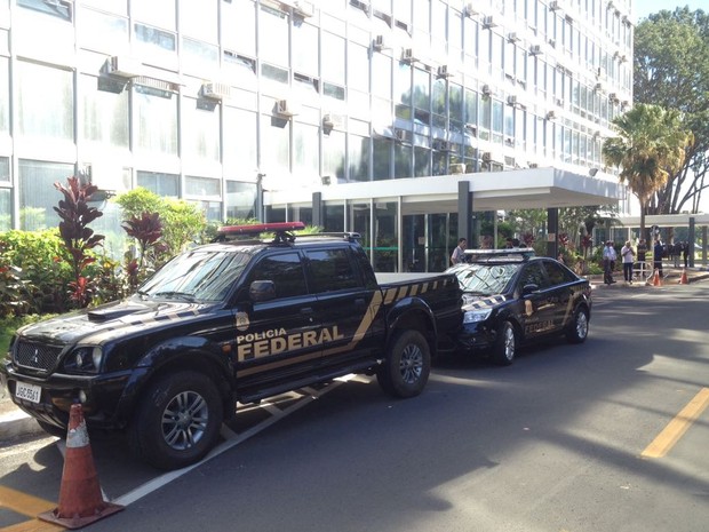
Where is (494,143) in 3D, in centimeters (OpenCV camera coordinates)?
(708, -619, 3369)

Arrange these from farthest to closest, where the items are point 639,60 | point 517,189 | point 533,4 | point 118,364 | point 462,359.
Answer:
point 639,60
point 533,4
point 517,189
point 462,359
point 118,364

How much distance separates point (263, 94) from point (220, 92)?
2218 mm

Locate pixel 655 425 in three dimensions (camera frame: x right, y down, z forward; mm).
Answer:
(2919, 1540, 6453)

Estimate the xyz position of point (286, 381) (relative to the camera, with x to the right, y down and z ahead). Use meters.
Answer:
(-0.64, 1.08, 6.26)

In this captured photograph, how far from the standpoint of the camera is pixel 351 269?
7258 millimetres

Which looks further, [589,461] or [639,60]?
[639,60]

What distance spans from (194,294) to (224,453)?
4.73 feet

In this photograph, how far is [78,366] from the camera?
5.04 meters

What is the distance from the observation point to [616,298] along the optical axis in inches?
804

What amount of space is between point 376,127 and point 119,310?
20.9m

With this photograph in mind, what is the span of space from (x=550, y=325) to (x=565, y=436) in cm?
473

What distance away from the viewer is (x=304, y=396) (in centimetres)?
782

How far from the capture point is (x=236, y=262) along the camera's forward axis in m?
6.33

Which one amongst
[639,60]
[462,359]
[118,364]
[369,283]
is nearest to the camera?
[118,364]

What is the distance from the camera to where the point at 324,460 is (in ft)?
18.1

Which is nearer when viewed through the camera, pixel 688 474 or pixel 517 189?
pixel 688 474

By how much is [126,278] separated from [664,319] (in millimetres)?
11211

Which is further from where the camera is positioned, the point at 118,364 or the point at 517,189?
the point at 517,189

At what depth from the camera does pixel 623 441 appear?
19.5 ft

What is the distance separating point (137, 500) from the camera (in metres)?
4.73

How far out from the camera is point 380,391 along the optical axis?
800 centimetres

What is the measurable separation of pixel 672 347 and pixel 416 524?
8.23m
